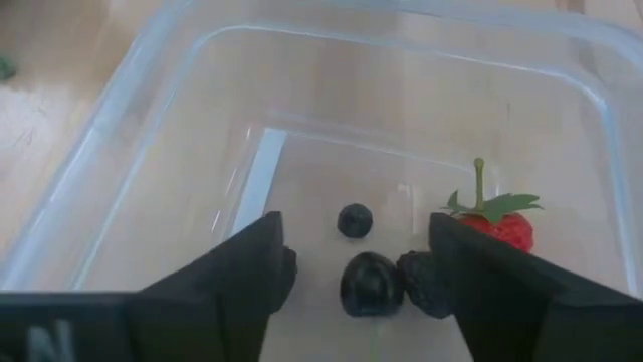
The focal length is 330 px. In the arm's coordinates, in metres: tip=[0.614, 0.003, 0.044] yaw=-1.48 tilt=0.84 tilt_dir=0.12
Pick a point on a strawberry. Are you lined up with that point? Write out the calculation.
Strawberry: at (492, 217)
Spot straight below the gripper: (349, 265)
Offset right in the picture ≈ 0.052 m
Offset up in the picture ≈ 0.011 m
Picture right, in the arm's axes = (cos(yaw), sin(yaw)) = (cos(-1.48), sin(-1.48)) = (0.091, -0.996)
Picture up, in the arm's axes = (-sin(yaw), cos(yaw)) = (0.996, 0.091)
Move = offset right · picture right + offset up · picture up = 0.052 · (0.091, -0.996) + 0.011 · (0.996, 0.091) = (0.016, -0.051) m
Goal = tip + move = (0.614, 0.003) + (0.016, -0.051) = (0.630, -0.048) m
Length of the move = √(0.016² + (-0.051)²) = 0.053 m
Lined up (within 0.02 m)? 0.053 ≥ 0.02, so no
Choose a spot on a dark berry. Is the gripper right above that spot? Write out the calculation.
Dark berry: at (356, 215)
Spot straight below the gripper: (349, 265)
Offset right in the picture ≈ 0.003 m
Offset up in the picture ≈ 0.021 m
Picture right, in the arm's axes = (cos(yaw), sin(yaw)) = (cos(-1.48), sin(-1.48)) = (0.091, -0.996)
Picture up, in the arm's axes = (-sin(yaw), cos(yaw)) = (0.996, 0.091)
Move = offset right · picture right + offset up · picture up = 0.003 · (0.091, -0.996) + 0.021 · (0.996, 0.091) = (0.021, -0.001) m
Goal = tip + move = (0.614, 0.003) + (0.021, -0.001) = (0.635, 0.002) m
Length of the move = √(0.021² + (-0.001)²) = 0.021 m
Lined up (within 0.02 m)? 0.021 ≥ 0.02, so no
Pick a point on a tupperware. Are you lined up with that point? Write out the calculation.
Tupperware: at (299, 109)
Spot straight below the gripper: (349, 265)
Offset right in the picture ≈ -0.024 m
Offset up in the picture ≈ 0.080 m
Picture right, in the arm's axes = (cos(yaw), sin(yaw)) = (cos(-1.48), sin(-1.48)) = (0.091, -0.996)
Picture up, in the arm's axes = (-sin(yaw), cos(yaw)) = (0.996, 0.091)
Move = offset right · picture right + offset up · picture up = -0.024 · (0.091, -0.996) + 0.080 · (0.996, 0.091) = (0.077, 0.031) m
Goal = tip + move = (0.614, 0.003) + (0.077, 0.031) = (0.691, 0.034) m
Length of the move = √(0.077² + 0.031²) = 0.083 m
Lined up (within 0.02 m)? 0.083 ≥ 0.02, so no
